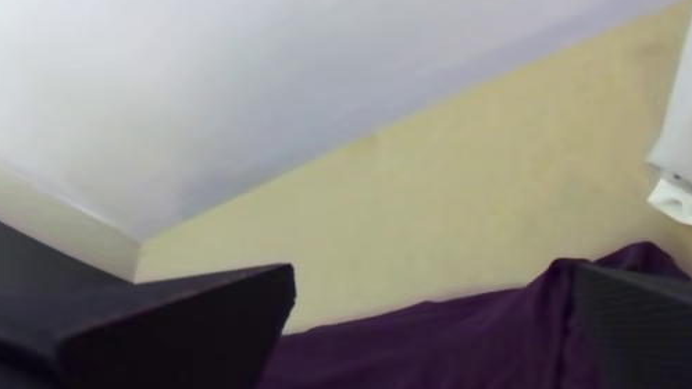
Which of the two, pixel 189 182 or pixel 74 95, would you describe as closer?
pixel 74 95

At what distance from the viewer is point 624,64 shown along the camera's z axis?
329mm

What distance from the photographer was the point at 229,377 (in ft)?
0.276

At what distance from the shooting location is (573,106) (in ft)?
1.155

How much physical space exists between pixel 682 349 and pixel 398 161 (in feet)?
1.375

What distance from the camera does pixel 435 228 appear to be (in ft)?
1.329

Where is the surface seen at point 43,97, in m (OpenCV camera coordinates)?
(-0.565, -0.157, 0.736)

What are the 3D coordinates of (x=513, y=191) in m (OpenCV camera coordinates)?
(0.132, -0.002, 0.363)

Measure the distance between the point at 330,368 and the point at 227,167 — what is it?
0.541 metres

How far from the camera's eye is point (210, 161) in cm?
84.8

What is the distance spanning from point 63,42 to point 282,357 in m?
0.554

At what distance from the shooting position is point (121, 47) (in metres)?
0.616

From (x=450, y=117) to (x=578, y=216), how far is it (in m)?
0.174

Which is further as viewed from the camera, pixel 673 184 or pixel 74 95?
pixel 74 95

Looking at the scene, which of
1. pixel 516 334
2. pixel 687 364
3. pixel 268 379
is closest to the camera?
pixel 687 364

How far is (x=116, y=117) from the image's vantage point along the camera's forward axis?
2.508 ft

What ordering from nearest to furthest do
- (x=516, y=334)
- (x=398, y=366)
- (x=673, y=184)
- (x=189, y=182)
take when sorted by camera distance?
(x=673, y=184) < (x=516, y=334) < (x=398, y=366) < (x=189, y=182)

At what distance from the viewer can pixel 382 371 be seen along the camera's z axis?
35.8 cm

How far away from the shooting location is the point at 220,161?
0.844 meters

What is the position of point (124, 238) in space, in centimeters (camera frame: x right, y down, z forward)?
(-64.9, 13.4, 128.1)

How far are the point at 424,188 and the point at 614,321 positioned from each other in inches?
13.87

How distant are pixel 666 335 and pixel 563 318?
0.731 feet

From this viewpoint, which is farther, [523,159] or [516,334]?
[523,159]
